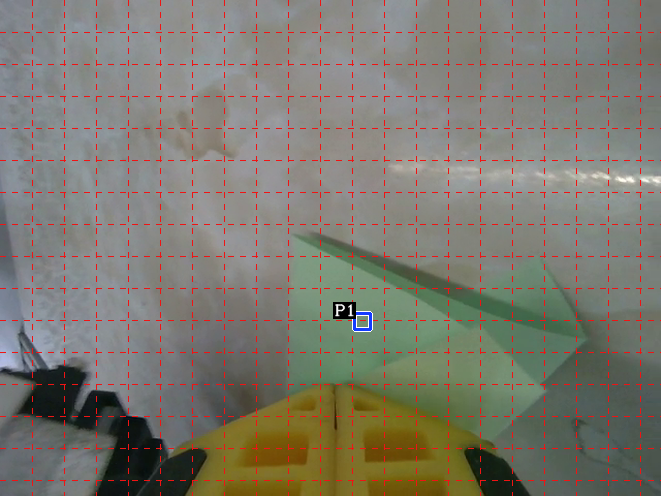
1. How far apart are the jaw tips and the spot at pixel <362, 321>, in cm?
approx. 2.7 centimeters
